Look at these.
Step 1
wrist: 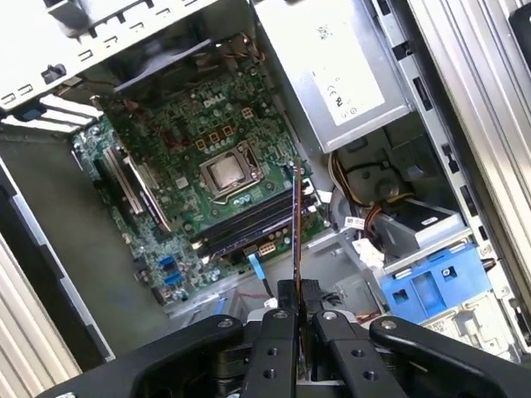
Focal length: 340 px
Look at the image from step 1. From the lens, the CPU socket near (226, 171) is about 16.4 inches away.
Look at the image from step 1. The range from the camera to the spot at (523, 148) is 16.5 inches.
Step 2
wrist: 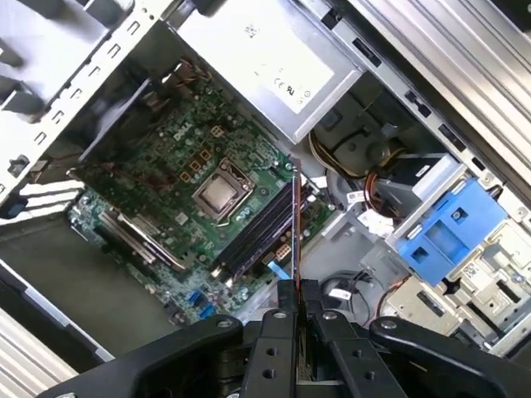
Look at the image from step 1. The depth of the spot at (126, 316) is 14.2 inches.
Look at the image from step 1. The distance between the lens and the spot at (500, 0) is 15.8 inches.
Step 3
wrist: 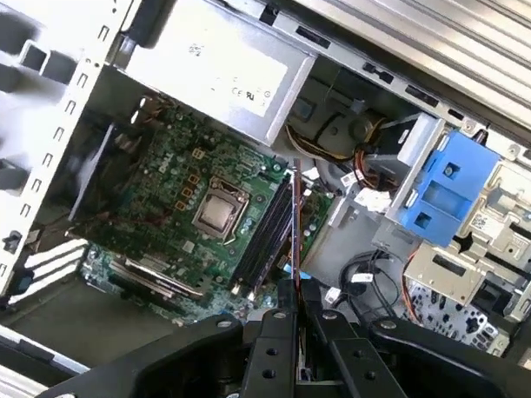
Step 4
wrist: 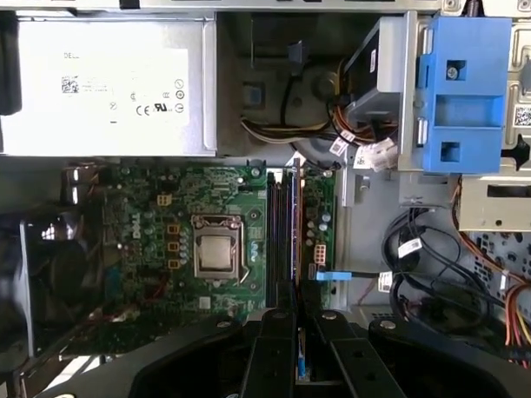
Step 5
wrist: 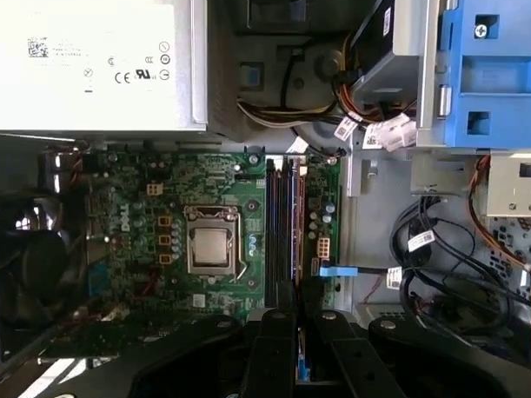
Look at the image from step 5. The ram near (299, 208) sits 12.0 inches from the camera.
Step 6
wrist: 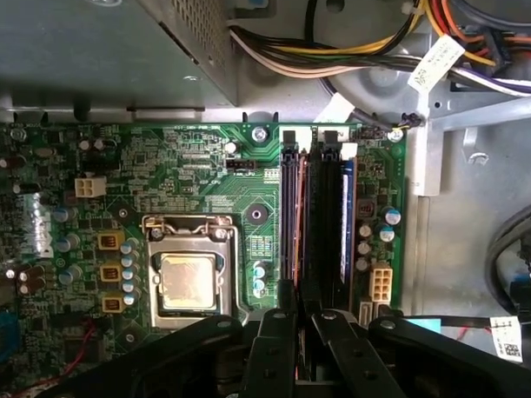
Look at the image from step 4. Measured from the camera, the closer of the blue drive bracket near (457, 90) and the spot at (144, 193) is the blue drive bracket near (457, 90).
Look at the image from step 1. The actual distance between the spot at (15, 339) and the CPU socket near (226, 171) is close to 15.0 inches.
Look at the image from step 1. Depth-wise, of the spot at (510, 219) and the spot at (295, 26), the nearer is the spot at (295, 26).
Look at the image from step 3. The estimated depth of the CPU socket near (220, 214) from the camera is 16.5 inches.
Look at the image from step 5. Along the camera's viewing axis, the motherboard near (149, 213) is 12.9 inches out.
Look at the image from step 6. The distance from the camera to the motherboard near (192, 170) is 7.4 inches.
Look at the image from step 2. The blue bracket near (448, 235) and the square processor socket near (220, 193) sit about 9.9 inches from each other.
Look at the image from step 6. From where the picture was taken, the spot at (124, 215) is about 7.5 inches away.
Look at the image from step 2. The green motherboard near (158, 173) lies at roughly 16.7 inches from the camera.
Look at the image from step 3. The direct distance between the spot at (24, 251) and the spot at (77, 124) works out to 4.6 inches.
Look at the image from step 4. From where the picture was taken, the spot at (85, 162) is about 11.7 inches away.
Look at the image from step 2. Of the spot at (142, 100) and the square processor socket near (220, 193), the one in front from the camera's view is the spot at (142, 100).
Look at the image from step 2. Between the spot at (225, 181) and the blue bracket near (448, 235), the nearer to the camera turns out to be the blue bracket near (448, 235).
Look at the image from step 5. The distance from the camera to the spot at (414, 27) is 6.4 inches.
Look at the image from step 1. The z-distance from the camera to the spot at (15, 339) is 18.8 inches.
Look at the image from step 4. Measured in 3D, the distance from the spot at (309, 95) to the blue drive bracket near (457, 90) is 7.0 inches.
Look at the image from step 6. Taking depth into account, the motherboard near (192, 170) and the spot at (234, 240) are 1.8 inches apart.
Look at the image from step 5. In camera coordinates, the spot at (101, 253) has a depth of 13.1 inches.
